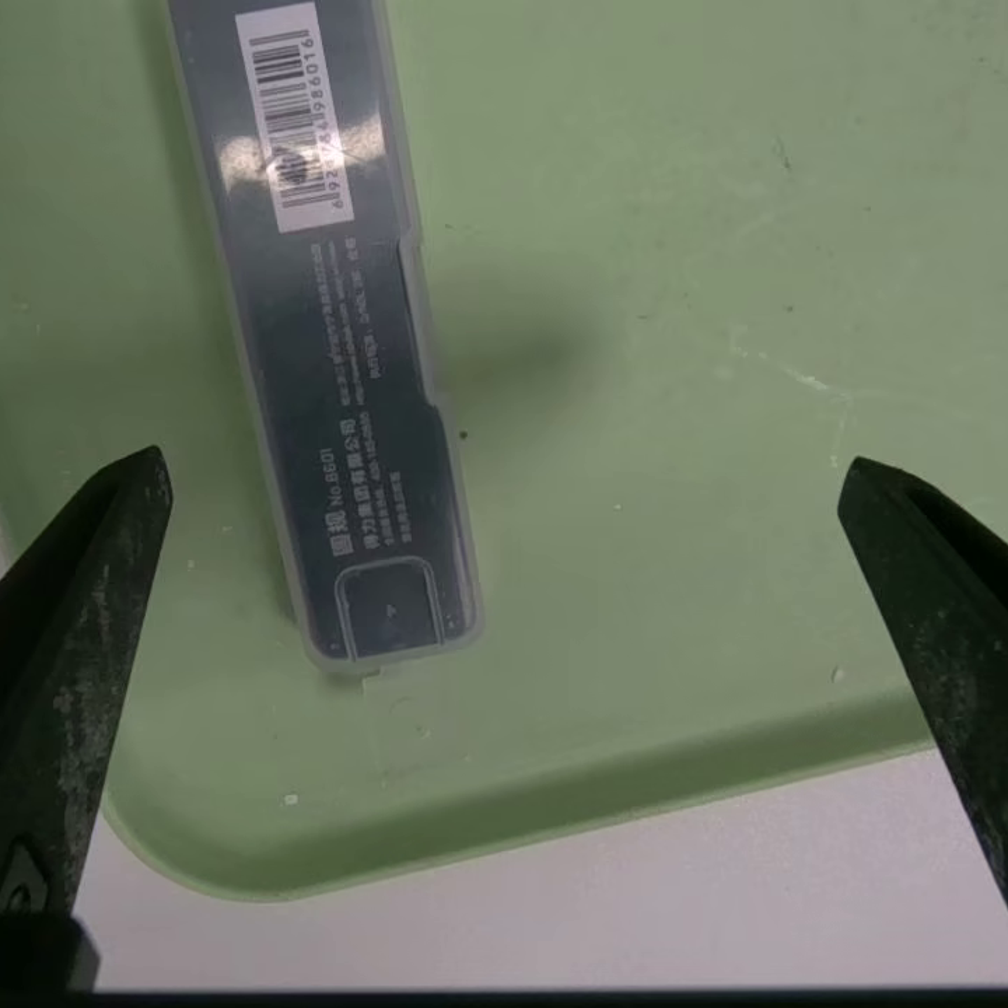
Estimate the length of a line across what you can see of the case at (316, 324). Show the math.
Real span ≈ 3.2 cm
Endpoints: (240, 338), (423, 305)
Apparent span = √((423 − 240)² + (338 − 305)²) = 186 px
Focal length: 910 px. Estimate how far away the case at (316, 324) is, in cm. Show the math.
Distance = focal length × real span / apparent span = 910 × 3.2 / 186 = 15.7 cm
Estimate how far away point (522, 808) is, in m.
0.199
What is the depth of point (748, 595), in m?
0.192
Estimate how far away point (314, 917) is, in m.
0.209
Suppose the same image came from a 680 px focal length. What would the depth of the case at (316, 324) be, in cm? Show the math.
Distance = focal length × real span / apparent span = 680 × 3.2 / 186 = 11.7 cm
